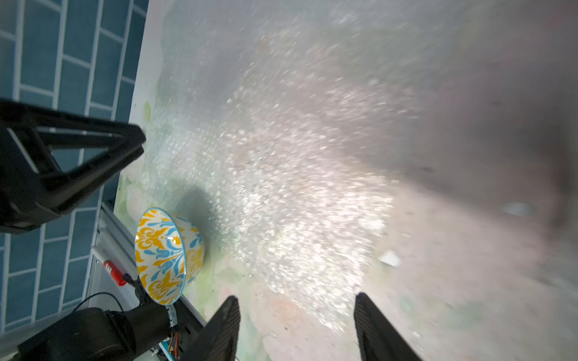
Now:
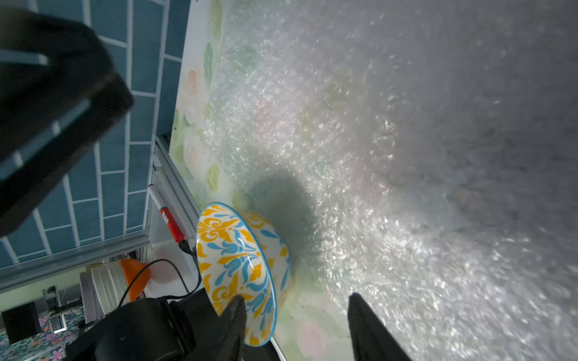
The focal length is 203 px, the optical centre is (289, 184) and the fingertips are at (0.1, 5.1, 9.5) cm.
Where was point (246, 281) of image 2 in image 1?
[177, 274]
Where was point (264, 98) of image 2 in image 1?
[177, 148]
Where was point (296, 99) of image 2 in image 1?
[193, 144]
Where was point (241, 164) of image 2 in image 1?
[168, 192]
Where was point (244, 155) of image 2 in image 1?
[169, 185]
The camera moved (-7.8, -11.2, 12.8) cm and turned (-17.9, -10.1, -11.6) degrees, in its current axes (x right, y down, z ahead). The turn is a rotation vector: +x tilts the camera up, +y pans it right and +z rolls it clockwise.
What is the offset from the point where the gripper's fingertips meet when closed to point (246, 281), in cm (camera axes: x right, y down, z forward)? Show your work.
In image 1: (177, 274)
Lens distortion: small
With the camera's turn undone = (177, 274) rotated by (17.9, 10.1, 11.6) degrees = (218, 185)
Parallax in y = 185 - 281 = -96 px
Pixels from centre = 185 - 184 = 1 px
Depth = (focal length · move down - pixels from centre · move ahead) / parallax = (203 · (-11.2) - 1 · 12.8) / (-96) = (-2273.6 - 12.8) / (-96) = -2286.4 / (-96) = 23.8 cm
Right of the camera ≈ -5.0 cm
Down from the camera ≈ 10.7 cm
Offset = (right, down, depth) - fingertips = (-5.0, 10.7, 23.8) - (0.1, 5.1, 9.5) = (-5.1, 5.6, 14.3) cm
Would closing now pinch that exact spot? no
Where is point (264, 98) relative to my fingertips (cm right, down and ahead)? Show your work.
In image 1: (177, 148)
Lens distortion: small
With the camera's turn undone = (177, 148) rotated by (17.9, 10.1, 11.6) degrees = (225, 62)
Parallax in x = 225 - 264 = -39 px
Pixels from centre = 225 - 289 = -64 px
Depth = (focal length · move right - pixels from centre · move ahead) / parallax = (203 · (-7.8) - (-64) · 12.8) / (-39) = (-1583.4 - (-819.2)) / (-39) = -764.2 / (-39) = 19.6 cm
Right of the camera ≈ -2.4 cm
Down from the camera ≈ -7.7 cm
Offset = (right, down, depth) - fingertips = (-2.4, -7.7, 19.6) - (0.1, 5.1, 9.5) = (-2.5, -12.8, 10.1) cm
Would closing now pinch that exact spot? no
